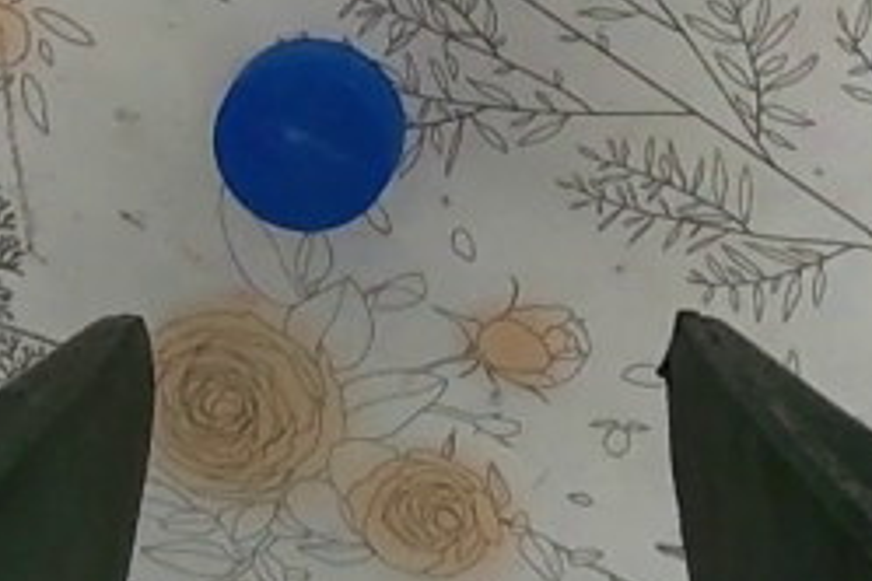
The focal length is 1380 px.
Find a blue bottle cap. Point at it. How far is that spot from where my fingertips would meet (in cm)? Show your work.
Where the fingertips would meet: pixel (408, 346), depth: about 14.9 cm
Blue bottle cap: pixel (306, 138), depth: about 21.7 cm
Forward = object depth - fingertip depth = 21.7 - 14.9 = 6.8 cm
Right of the fingertips: about -1.7 cm
Down from the fingertips: about -2.4 cm
Total distance = sqrt(forward^2 + right^2 + down^2) = sqrt(6.8^2 + (-1.7)^2 + (-2.4)^2) = 7.4 cm
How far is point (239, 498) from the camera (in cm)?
25.5
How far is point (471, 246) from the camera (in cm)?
23.4
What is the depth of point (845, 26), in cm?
21.6
